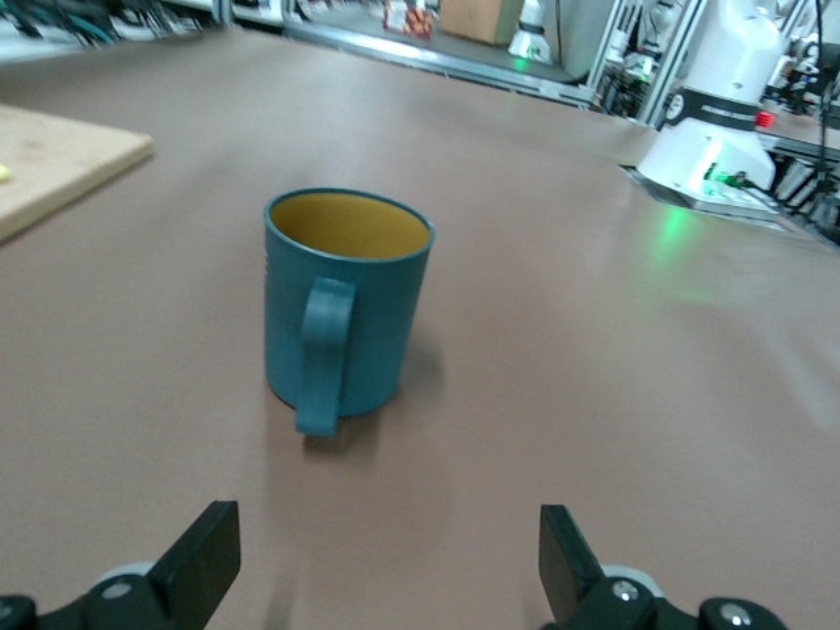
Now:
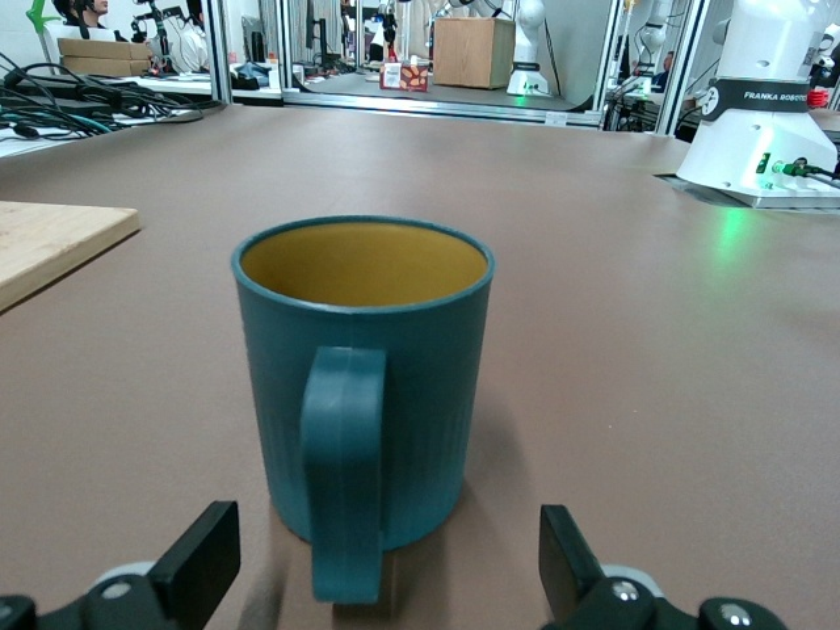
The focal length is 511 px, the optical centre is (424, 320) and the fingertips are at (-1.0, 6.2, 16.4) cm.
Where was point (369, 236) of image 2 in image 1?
[354, 205]
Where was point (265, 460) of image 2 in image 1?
[266, 346]
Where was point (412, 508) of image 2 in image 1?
[360, 390]
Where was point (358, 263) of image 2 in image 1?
[345, 223]
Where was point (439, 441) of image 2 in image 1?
[382, 349]
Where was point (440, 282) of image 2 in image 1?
[395, 246]
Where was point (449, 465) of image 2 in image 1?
[388, 368]
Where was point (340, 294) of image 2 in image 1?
[331, 245]
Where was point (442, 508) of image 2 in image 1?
[381, 396]
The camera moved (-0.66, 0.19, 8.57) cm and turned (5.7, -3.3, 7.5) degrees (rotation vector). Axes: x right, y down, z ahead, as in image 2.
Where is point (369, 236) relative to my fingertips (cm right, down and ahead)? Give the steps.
Match in image 1: (354, 205)
Lens distortion: small
Corrected for the turn = (354, 205) rotated by (-5.7, 3.3, -7.5) degrees = (374, 266)
Parallax in y = 266 - 236 = 30 px
Pixels from centre = 266 - 320 = -54 px
Depth = (focal length * move down - pixels from centre * move ahead) / parallax = (511 * 0.19 - (-54) * 8.57) / 30 = (97.09 - (-462.78)) / 30 = 559.87 / 30 = 18.7 cm
Right of the camera = (x - centre x) * depth / focal length = (369 - 424) * 18.7 / 511 = -2.0 cm
Down from the camera = (y - centre y) * depth / focal length = (236 - 320) * 18.7 / 511 = -3.1 cm
From the fingertips = (right, down, depth) - fingertips = (-2.0, -3.1, 18.7) - (-1.0, 6.2, 16.4) = (-1.0, -9.3, 2.3) cm
If I closed now, would that point be between the fingertips? no
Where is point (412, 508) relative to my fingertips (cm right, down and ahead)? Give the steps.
Match in image 1: (360, 390)
Lens distortion: small
Corrected for the turn = (360, 390) rotated by (-5.7, 3.3, -7.5) degrees = (402, 448)
Parallax in y = 448 - 508 = -60 px
Pixels from centre = 448 - 320 = 128 px
Depth = (focal length * move down - pixels from centre * move ahead) / parallax = (511 * 0.19 - 128 * 8.57) / (-60) = (97.09 - 1096.96) / (-60) = -999.87 / (-60) = 16.7 cm
Right of the camera = (x - centre x) * depth / focal length = (412 - 424) * 16.7 / 511 = -0.4 cm
Down from the camera = (y - centre y) * depth / focal length = (508 - 320) * 16.7 / 511 = 6.1 cm
From the fingertips = (right, down, depth) - fingertips = (-0.4, 6.1, 16.7) - (-1.0, 6.2, 16.4) = (0.6, -0.1, 0.3) cm
If I closed now, would that point be between the fingertips? yes
